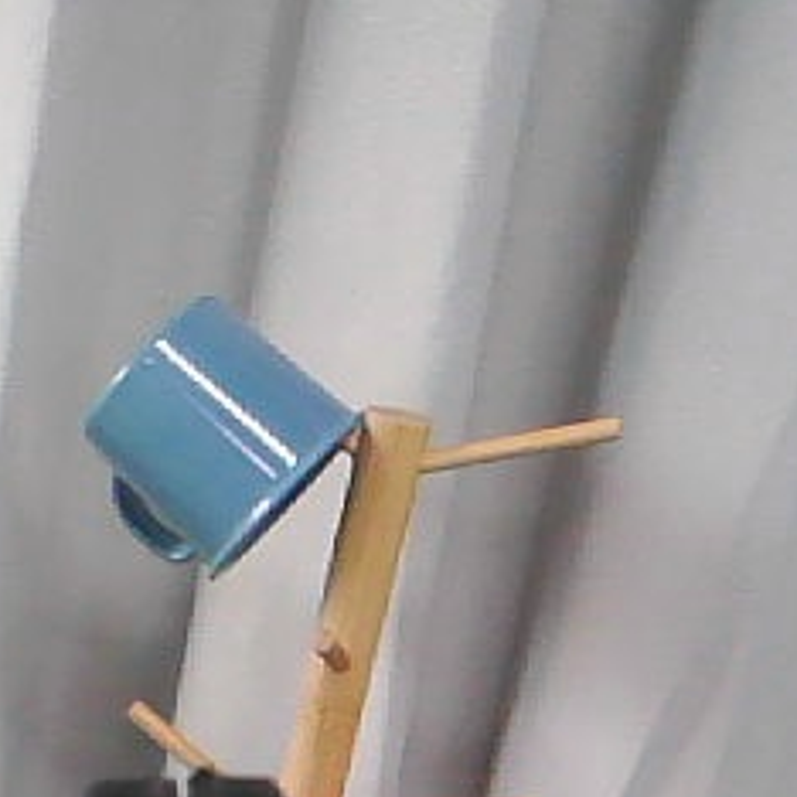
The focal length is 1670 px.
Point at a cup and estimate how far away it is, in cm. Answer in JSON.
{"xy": [212, 430], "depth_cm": 52.9}
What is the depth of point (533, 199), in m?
0.63
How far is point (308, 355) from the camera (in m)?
0.66
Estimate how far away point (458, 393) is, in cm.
64.1
